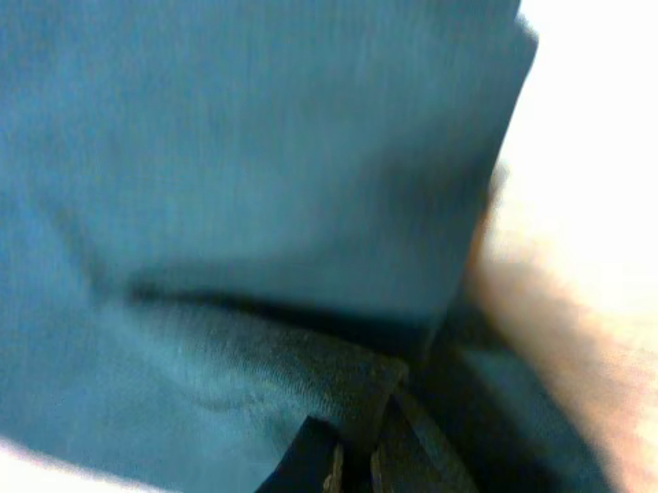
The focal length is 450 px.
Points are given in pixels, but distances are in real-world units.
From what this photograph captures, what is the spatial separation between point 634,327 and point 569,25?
8.7 cm

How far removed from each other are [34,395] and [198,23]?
16.5 centimetres

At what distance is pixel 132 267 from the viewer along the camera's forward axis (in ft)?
0.556

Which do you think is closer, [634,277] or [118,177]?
[634,277]

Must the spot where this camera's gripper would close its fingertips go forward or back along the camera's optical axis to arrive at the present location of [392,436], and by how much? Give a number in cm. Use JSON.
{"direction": "back", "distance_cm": 2.8}

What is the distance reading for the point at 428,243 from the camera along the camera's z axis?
0.435ft

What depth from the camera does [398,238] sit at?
134mm

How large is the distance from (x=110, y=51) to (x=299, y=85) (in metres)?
0.071

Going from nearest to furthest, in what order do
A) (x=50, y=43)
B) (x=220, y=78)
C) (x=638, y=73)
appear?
(x=638, y=73) < (x=220, y=78) < (x=50, y=43)

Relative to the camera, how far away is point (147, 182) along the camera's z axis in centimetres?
16.0

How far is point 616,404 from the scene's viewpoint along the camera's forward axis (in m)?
0.128

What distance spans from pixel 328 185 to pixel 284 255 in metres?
0.029

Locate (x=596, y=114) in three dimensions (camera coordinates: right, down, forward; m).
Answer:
(0.073, -0.036, 0.117)

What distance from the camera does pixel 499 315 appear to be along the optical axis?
0.440 ft

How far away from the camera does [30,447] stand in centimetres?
19.6

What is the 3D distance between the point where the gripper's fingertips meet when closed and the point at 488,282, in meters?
0.063

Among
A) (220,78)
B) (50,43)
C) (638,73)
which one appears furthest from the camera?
(50,43)

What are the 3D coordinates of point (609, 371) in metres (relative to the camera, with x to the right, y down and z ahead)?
(0.084, 0.037, 0.127)

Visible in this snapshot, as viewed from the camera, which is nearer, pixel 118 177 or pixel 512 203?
pixel 512 203

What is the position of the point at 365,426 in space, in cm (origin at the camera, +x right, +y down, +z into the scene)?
(0.6, 3.0, 7.3)

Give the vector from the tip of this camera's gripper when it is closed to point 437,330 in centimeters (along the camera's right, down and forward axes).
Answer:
(2.8, -0.9, 4.0)

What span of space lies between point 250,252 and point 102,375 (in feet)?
0.284

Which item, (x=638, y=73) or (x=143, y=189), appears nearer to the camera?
(x=638, y=73)

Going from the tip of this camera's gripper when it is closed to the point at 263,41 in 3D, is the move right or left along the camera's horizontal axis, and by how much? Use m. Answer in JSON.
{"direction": "left", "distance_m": 0.025}

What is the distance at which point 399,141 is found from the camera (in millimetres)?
126

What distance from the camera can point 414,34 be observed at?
0.390ft

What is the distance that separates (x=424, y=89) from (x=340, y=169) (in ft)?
0.107
